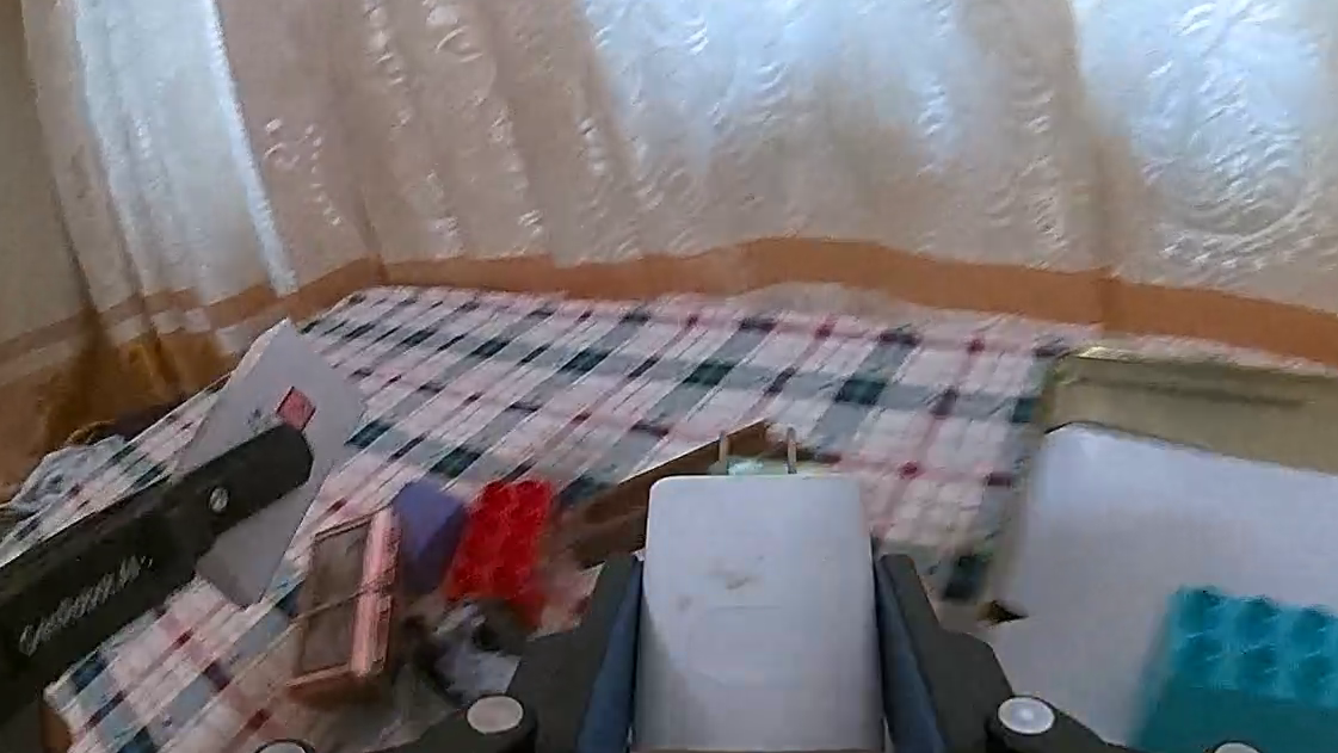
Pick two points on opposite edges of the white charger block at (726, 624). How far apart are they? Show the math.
Physical size ≈ 3.5 cm
Opposite edges: (641, 624), (875, 624)
Size in the image = 875 − 641 = 234 px
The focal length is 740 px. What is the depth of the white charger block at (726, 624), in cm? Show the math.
Depth = focal length × physical size ÷ size in the image = 740 × 3.5 ÷ 234 = 11.1 cm
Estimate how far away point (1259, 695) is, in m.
0.125
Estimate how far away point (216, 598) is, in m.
0.265
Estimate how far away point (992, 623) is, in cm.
20.6
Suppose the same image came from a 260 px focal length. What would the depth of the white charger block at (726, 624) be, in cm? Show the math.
Depth = focal length × physical size ÷ size in the image = 260 × 3.5 ÷ 234 = 3.9 cm
